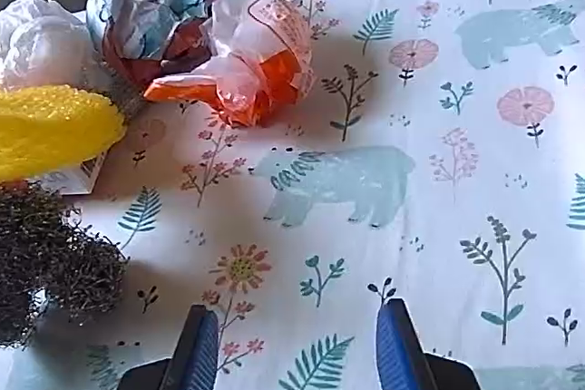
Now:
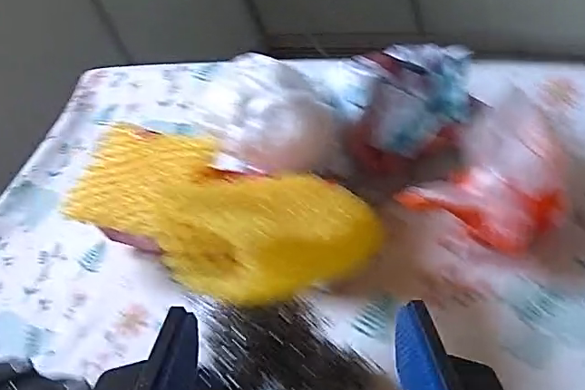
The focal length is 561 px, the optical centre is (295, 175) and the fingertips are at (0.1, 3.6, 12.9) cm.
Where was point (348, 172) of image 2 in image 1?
[106, 86]
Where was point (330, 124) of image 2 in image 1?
[86, 44]
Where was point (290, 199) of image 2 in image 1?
[27, 99]
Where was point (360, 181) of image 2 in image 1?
[118, 92]
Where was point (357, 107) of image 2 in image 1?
[104, 22]
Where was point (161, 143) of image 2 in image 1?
out of view
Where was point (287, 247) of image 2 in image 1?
[4, 129]
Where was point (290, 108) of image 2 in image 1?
[41, 32]
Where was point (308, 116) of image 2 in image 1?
[60, 38]
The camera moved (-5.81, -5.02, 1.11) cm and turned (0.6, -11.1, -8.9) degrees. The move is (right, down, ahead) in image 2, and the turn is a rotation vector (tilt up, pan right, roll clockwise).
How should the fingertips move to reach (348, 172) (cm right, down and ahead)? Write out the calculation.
In image 1: (106, 86)
Lens distortion: too large to triangulate
Estimated depth ≈ 27.0 cm
Right of the camera = (x - centre x) * depth / focal length = (348 - 295) * 27.0 / 561 = 2.6 cm
Down from the camera = (y - centre y) * depth / focal length = (172 - 175) * 27.0 / 561 = -0.1 cm
From the fingertips = (right, down, depth) - fingertips = (2.6, -0.1, 27.0) - (0.1, 3.6, 12.9) = (2.5, -3.7, 14.1) cm
Would closing now pinch that exact spot? no
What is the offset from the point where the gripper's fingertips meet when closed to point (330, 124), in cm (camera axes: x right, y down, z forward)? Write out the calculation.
In image 1: (86, 44)
Lens distortion: too large to triangulate
Estimated depth ≈ 25.5 cm
Right of the camera = (x - centre x) * depth / focal length = (330 - 295) * 25.5 / 561 = 1.6 cm
Down from the camera = (y - centre y) * depth / focal length = (124 - 175) * 25.5 / 561 = -2.3 cm
From the fingertips = (right, down, depth) - fingertips = (1.6, -2.3, 25.5) - (0.1, 3.6, 12.9) = (1.5, -5.9, 12.6) cm
Would closing now pinch that exact spot? no
